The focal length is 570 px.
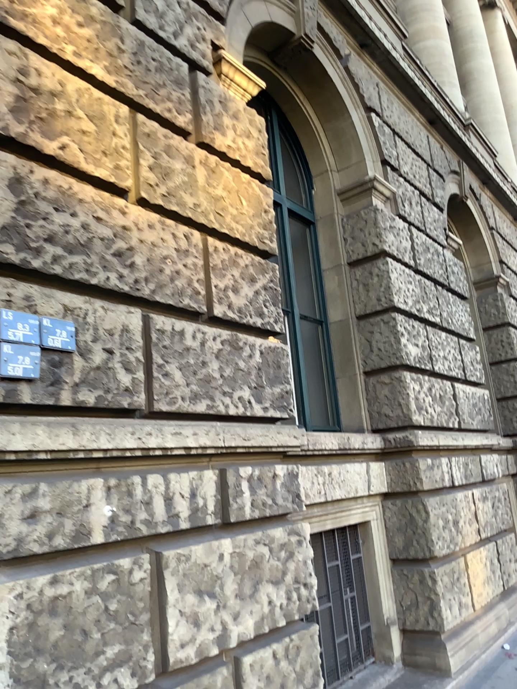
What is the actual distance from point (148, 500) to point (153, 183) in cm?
150

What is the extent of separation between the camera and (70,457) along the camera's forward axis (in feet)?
7.04

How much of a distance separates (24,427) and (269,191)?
2267mm

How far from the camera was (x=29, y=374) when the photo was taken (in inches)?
78.7

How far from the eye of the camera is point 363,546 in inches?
175

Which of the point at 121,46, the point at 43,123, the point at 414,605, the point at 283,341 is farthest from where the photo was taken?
the point at 414,605

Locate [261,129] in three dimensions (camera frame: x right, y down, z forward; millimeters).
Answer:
(25, -1346, 3697)

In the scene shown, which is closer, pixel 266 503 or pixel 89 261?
pixel 89 261

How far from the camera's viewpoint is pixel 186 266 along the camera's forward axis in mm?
2848

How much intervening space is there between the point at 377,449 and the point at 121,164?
9.72 feet

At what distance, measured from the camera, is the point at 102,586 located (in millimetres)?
2059

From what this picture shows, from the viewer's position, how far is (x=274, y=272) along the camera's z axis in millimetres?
3527

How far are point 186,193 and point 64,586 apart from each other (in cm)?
192

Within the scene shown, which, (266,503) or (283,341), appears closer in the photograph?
(266,503)

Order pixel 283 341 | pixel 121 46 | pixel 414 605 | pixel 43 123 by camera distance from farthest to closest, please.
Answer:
1. pixel 414 605
2. pixel 283 341
3. pixel 121 46
4. pixel 43 123

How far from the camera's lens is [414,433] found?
483cm

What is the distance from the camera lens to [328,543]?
424 centimetres

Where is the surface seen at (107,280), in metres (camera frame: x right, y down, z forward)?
(-0.63, -0.24, 2.41)

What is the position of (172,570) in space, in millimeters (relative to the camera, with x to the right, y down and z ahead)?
(-348, 955, 2338)

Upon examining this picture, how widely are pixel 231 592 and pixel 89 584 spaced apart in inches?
31.1

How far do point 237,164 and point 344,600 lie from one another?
3.19m

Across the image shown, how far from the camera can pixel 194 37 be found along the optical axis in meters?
3.37
